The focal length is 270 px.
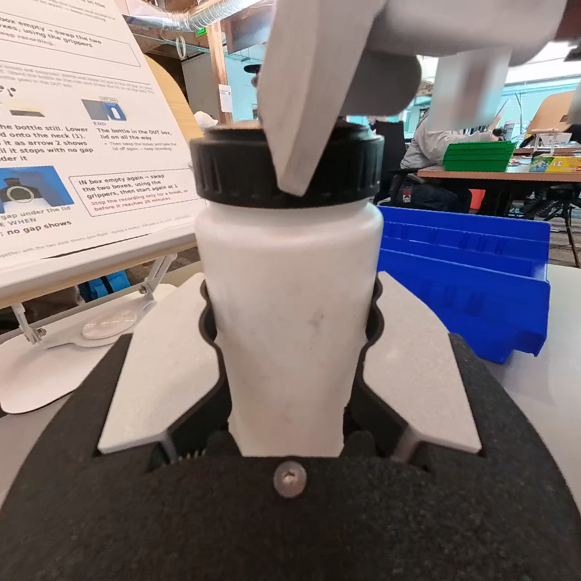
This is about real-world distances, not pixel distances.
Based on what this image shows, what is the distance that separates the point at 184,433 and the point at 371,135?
0.308 feet

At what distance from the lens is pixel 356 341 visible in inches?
4.19

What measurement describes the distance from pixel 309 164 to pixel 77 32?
1.285 ft

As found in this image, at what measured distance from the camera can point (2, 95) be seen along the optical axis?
22.8 cm

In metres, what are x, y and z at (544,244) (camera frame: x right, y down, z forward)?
(0.341, -0.062, 0.353)

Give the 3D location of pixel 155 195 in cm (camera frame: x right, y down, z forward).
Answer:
(-14.5, -10.2, 29.2)

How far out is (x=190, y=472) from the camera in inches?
1.96

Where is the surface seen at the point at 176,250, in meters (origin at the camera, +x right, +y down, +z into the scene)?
(-0.125, -0.044, 0.297)

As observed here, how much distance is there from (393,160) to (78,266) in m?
2.17

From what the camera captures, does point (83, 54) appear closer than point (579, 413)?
No

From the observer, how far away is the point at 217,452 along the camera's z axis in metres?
0.06

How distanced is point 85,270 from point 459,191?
2174 mm

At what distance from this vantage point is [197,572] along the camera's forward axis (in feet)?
0.13

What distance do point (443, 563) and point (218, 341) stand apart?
3.68 inches

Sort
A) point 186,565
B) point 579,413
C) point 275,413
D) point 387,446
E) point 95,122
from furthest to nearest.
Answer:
point 95,122 → point 579,413 → point 275,413 → point 387,446 → point 186,565

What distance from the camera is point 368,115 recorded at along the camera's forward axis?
122mm

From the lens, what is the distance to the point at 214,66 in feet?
15.71

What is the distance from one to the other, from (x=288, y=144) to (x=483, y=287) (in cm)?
25.8

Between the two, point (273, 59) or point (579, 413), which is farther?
point (579, 413)

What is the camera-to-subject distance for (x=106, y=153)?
0.887ft

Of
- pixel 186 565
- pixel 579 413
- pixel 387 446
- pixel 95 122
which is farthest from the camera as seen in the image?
pixel 95 122

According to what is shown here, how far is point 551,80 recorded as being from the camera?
375.0cm

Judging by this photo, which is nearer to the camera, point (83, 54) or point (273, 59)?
point (273, 59)
